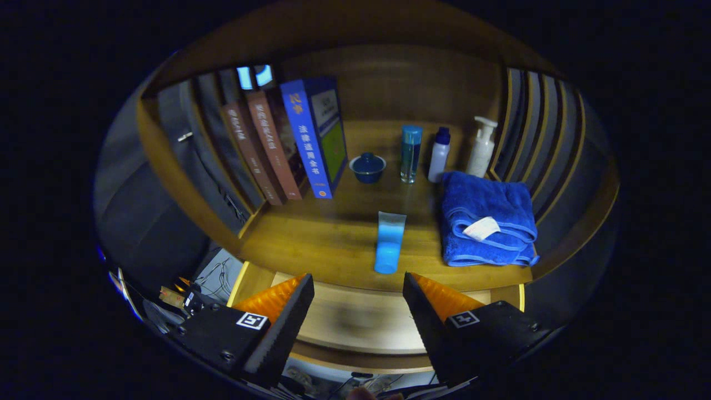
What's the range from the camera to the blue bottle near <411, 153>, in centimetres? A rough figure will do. 33
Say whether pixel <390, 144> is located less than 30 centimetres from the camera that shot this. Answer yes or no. no
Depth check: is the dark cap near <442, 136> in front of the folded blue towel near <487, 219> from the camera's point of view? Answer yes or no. no
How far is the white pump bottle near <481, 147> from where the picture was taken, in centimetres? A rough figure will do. 28
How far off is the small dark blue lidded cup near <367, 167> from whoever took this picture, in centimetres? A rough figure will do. 36
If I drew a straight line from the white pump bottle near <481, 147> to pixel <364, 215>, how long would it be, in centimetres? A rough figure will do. 28
